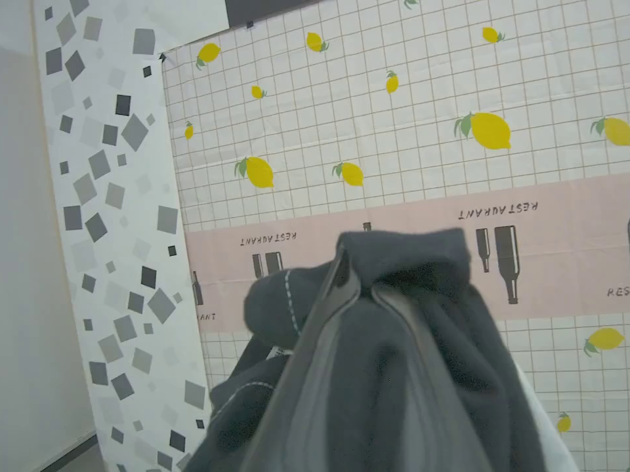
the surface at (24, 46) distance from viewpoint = 135 cm
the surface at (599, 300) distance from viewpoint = 64 cm
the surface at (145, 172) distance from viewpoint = 102 cm
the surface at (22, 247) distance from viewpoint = 137 cm
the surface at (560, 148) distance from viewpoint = 64 cm
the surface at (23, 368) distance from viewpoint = 135 cm
